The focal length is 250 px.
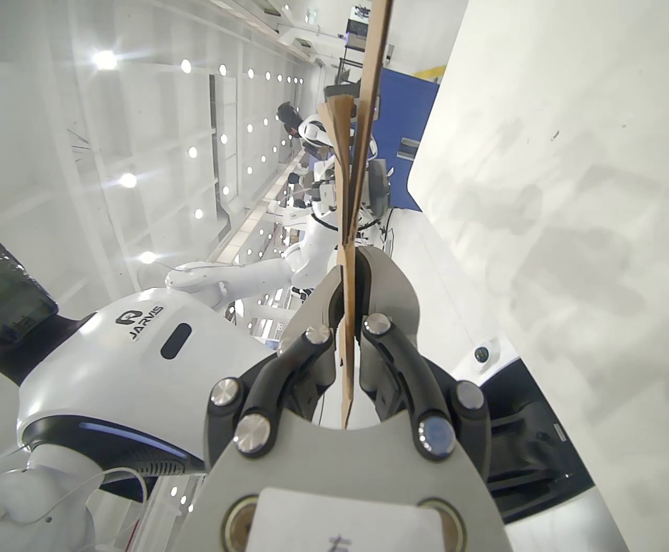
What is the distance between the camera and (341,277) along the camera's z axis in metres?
0.113

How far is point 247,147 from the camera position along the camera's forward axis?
6355 mm

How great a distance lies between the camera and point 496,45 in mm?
413

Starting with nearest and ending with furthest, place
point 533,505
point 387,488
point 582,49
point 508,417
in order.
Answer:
point 387,488
point 582,49
point 533,505
point 508,417

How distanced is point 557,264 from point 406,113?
48.59 inches

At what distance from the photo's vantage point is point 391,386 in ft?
0.258

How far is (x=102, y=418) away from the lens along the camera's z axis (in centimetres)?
27.8

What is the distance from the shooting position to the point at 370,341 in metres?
0.084

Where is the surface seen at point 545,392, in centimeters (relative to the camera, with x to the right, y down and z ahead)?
(19.1, 12.3, 23.0)

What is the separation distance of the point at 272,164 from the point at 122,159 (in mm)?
4072

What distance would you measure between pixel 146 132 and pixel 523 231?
5157mm

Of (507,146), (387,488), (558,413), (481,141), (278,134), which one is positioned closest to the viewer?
(387,488)

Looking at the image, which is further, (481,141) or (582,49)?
(481,141)

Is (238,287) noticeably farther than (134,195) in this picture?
No

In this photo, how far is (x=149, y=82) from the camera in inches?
137.86

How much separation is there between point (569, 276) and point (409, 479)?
0.271m

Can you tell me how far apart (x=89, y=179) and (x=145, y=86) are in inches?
65.16

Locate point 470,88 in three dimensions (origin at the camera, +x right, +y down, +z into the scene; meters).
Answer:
(0.244, -0.341, 0.474)

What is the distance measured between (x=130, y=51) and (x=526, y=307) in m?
5.200

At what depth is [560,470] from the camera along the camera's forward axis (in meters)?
0.486

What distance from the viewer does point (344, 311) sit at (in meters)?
0.110

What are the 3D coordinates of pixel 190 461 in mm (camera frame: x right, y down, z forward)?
(-230, 294, 344)

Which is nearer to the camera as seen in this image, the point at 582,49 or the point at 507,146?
the point at 582,49
